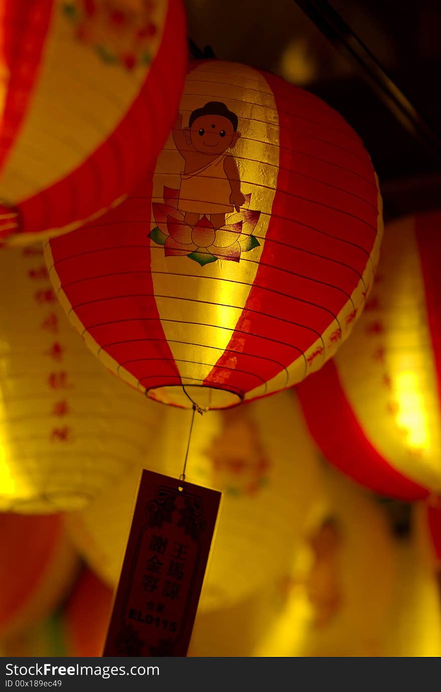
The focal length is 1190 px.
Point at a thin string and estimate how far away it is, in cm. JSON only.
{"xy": [189, 438], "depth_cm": 133.9}
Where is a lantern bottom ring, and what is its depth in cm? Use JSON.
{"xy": [196, 395], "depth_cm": 122.7}
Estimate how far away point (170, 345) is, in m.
1.180
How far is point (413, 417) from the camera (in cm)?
143.2
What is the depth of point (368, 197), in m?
1.235
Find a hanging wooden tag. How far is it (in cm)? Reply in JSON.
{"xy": [162, 568], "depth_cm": 126.0}
